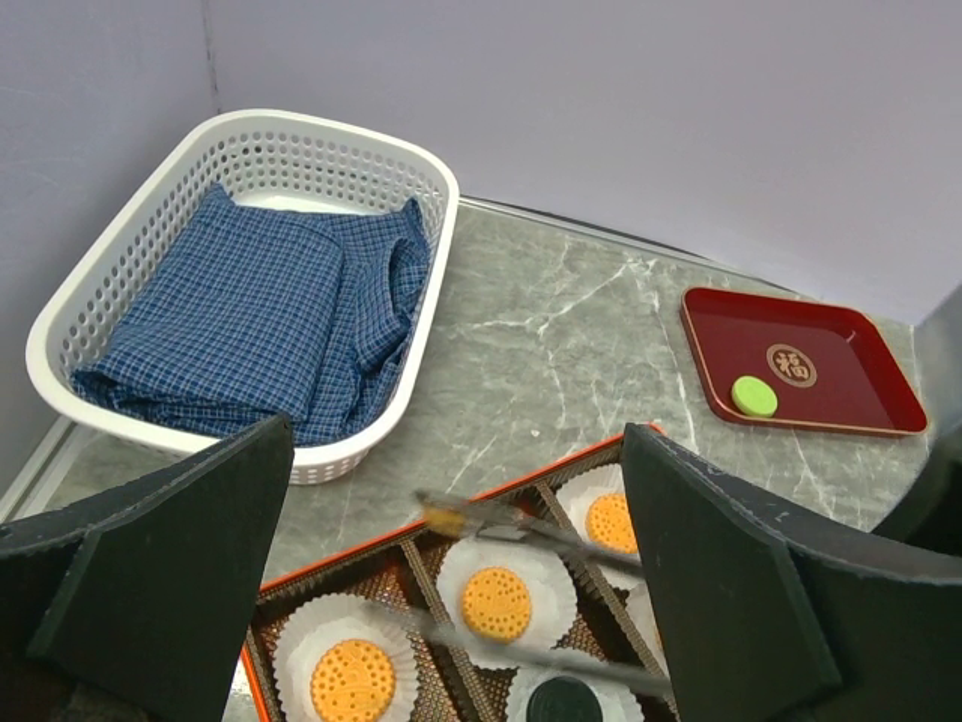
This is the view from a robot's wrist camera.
Hit the blue checked cloth at column 272, row 312 sideways toward the farthest side edge of the frame. Which way is that, right or left?
A) left B) right
-> B
Sorting the image centre and the blue checked cloth at column 272, row 312 by x ascending, which comes first, the object or the centre?
A) the centre B) the object
-> B
